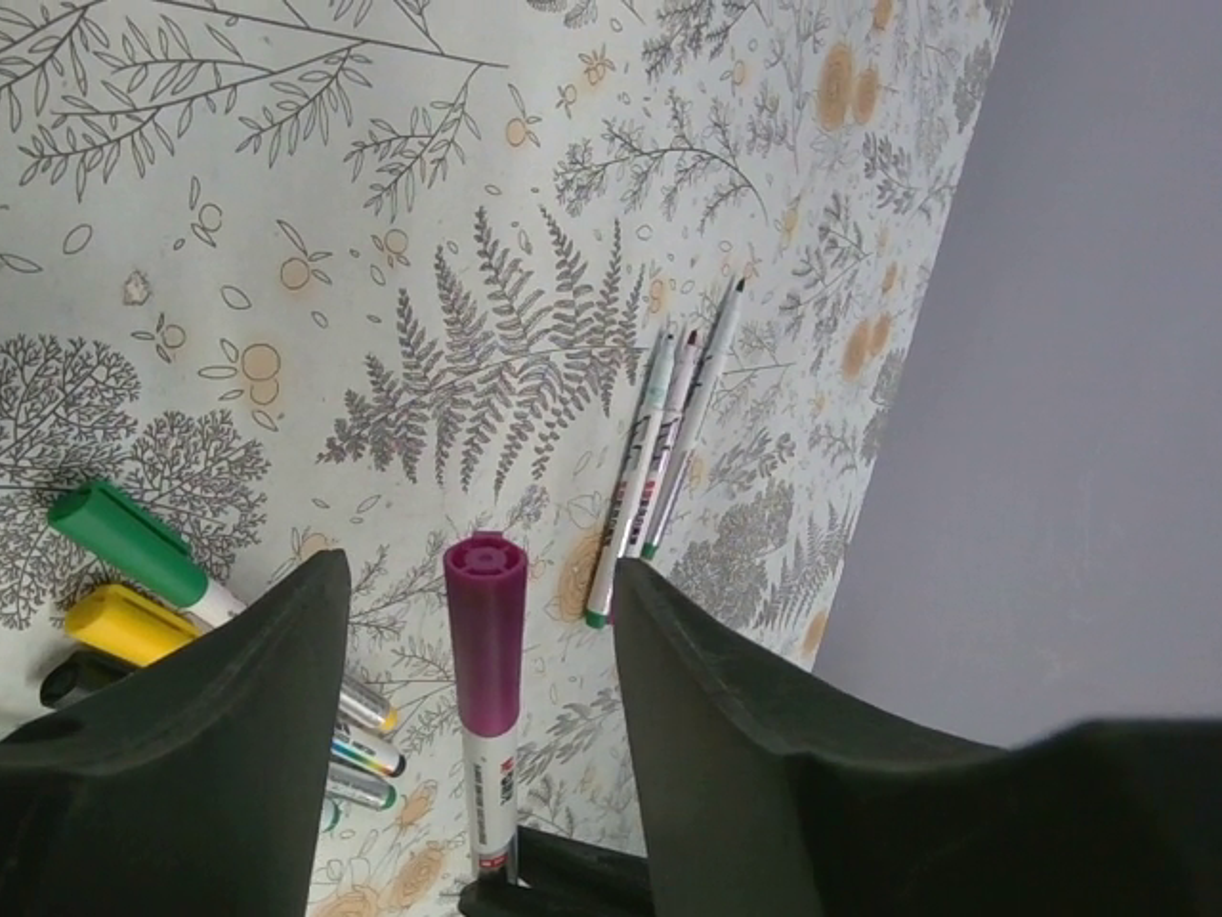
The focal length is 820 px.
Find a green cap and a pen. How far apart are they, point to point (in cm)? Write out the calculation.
Green cap: at (96, 514), depth ≈ 17.8 cm
Pen: at (631, 488), depth ≈ 35.2 cm
Difference in the image plane ≈ 14.4 cm
Depth difference = 35.2 − 17.8 = 17.4 cm
Distance = √(difference in the image plane² + depth difference²) = √(14.4² + 17.4²) = 22.6 cm
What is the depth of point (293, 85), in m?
0.192
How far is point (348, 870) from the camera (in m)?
0.297
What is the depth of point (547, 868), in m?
0.178
